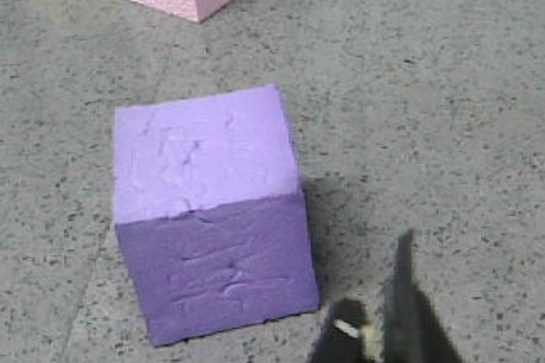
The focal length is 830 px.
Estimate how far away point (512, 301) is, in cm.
29.4
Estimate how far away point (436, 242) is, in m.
0.32
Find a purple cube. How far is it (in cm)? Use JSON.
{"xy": [208, 206], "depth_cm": 25.6}
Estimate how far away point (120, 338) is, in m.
0.29
